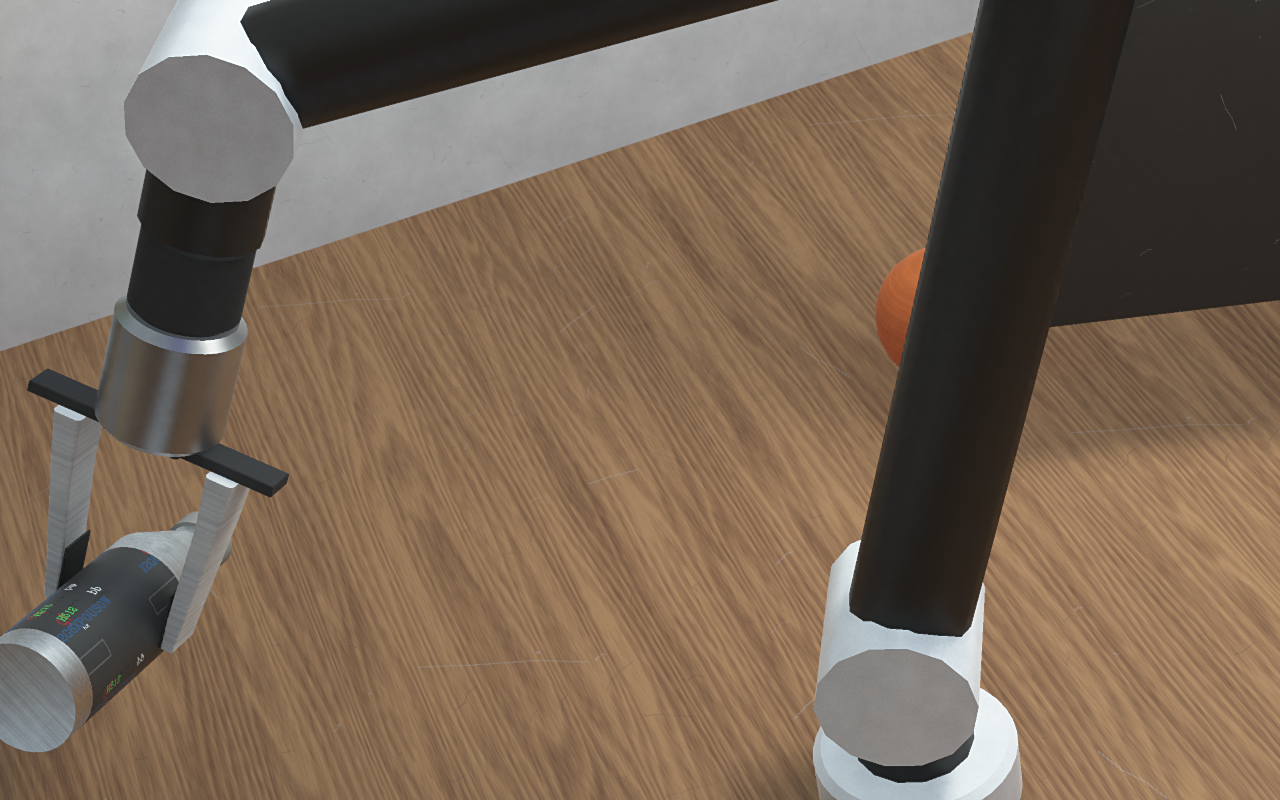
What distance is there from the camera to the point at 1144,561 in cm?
139.4

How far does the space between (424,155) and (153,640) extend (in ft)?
2.65

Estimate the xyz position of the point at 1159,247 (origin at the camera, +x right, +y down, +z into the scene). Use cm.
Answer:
(25.7, -7.5, 136.1)

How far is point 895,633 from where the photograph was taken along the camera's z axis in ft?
3.91

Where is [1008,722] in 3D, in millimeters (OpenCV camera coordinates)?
(170, 149, 1271)

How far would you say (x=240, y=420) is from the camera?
161.9cm

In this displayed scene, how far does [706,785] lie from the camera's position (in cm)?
131.8

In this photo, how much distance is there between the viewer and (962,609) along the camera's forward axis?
1193 mm

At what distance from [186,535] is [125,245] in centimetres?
68.6

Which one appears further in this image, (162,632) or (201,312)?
(162,632)

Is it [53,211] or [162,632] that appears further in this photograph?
[53,211]

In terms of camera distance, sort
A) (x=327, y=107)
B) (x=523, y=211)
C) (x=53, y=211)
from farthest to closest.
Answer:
(x=53, y=211) → (x=523, y=211) → (x=327, y=107)

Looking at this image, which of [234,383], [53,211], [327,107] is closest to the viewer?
[327,107]

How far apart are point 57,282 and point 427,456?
52.0cm

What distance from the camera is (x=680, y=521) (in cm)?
147.9

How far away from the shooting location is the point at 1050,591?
138.8 cm

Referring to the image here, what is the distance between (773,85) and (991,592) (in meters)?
0.77

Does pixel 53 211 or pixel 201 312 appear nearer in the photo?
pixel 201 312

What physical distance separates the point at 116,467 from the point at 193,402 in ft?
1.35

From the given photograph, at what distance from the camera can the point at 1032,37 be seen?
100.6cm

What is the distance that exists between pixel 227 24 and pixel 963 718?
1.423 feet

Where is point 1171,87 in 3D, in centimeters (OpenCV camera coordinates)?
(25.2, -14.8, 130.6)

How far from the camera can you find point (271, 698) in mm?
1419
